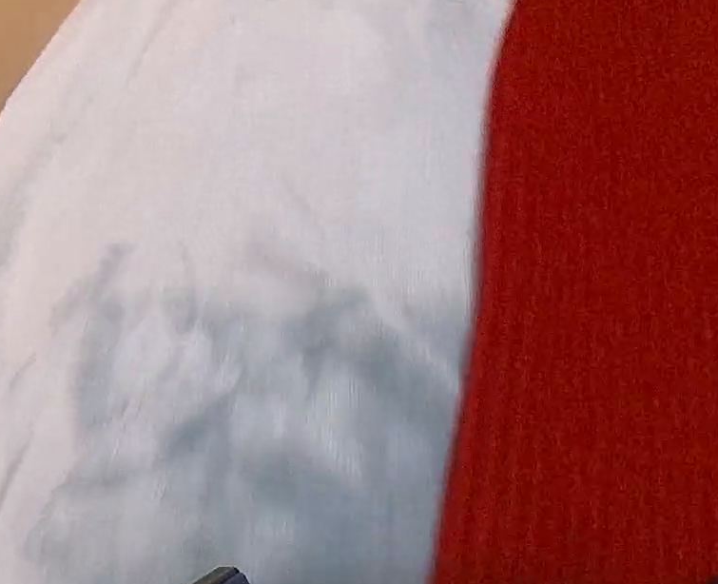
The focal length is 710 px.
Looking at this photo, is the spot at pixel [179, 157] or the spot at pixel [399, 285] farther from where the picture was taken? Reply in plain English.
Answer: The spot at pixel [179, 157] sits farther back.
Report the point-to-point distance between the spot at pixel [179, 157] and the spot at pixel [659, 375]. (Unit: cm) No need to be exact. Reply in plain English.
Answer: Around 18 cm, point to point.
Is the spot at pixel [280, 290] or is the spot at pixel [659, 375] the farther one from the camera? Reply in plain English.
Answer: Farther: the spot at pixel [280, 290]
Could you work out the distance between the spot at pixel [205, 160] and the spot at pixel [399, 285]? (Unit: cm) No need to be exact. Reply in plain English.
Answer: I get 10 cm.
